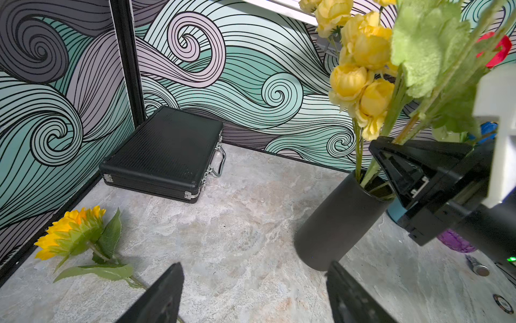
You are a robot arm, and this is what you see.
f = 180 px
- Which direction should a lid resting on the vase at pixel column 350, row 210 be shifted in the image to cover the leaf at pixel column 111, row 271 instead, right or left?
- left
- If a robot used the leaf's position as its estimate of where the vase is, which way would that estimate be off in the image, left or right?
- left
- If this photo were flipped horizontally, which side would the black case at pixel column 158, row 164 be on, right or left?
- right
